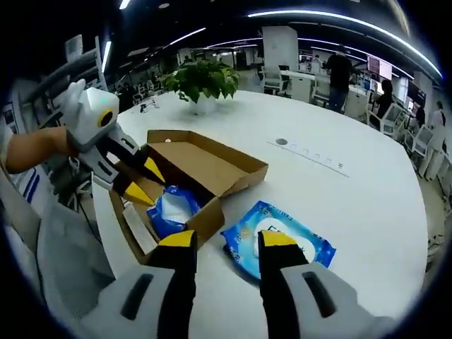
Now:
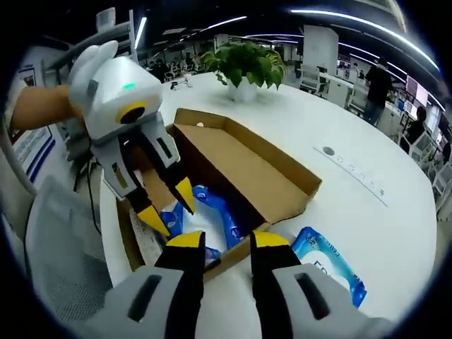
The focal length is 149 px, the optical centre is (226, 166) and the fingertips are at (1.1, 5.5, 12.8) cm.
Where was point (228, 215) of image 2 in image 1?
[194, 201]
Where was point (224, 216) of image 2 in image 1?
[191, 203]
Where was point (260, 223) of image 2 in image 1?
[211, 198]
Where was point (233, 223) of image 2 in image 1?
[199, 207]
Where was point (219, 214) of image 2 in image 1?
[187, 202]
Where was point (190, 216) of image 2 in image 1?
[167, 207]
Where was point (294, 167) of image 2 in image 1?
[241, 157]
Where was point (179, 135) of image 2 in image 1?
[152, 151]
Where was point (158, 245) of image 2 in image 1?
[147, 230]
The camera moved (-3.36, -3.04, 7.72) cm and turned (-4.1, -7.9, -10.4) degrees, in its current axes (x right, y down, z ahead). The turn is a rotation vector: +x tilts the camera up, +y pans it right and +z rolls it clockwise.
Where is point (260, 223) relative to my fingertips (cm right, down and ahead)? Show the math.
Match in image 1: (211, 198)
Lens distortion: too large to triangulate
Depth by eye ≈ 15.4 cm
Right of the camera ≈ 3.8 cm
Down from the camera ≈ 6.3 cm
From the fingertips = (right, down, depth) − fingertips = (3.8, 6.3, 15.4) − (1.1, 5.5, 12.8) = (2.7, 0.8, 2.6) cm
Between the fingers? no
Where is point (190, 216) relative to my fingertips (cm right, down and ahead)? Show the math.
Match in image 1: (167, 207)
Lens distortion: small
Without the rotation = (167, 207) rotated by (4.1, 7.9, 10.4) degrees = (185, 185)
Shift in y = 185 − 216 = -31 px
Pixels from centre = 185 − 166 = 19 px
Depth = (focal length × move down − pixels from centre × move ahead) / shift = (149 × (-3.04) − 19 × 7.72) / (-31) = (-452.96 − 146.68) / (-31) = -599.64 / (-31) = 19.3 cm
Right of the camera ≈ -5.0 cm
Down from the camera ≈ 6.9 cm
From the fingertips = (right, down, depth) − fingertips = (-5.0, 6.9, 19.3) − (1.1, 5.5, 12.8) = (-6.1, 1.4, 6.5) cm
Between the fingers? no
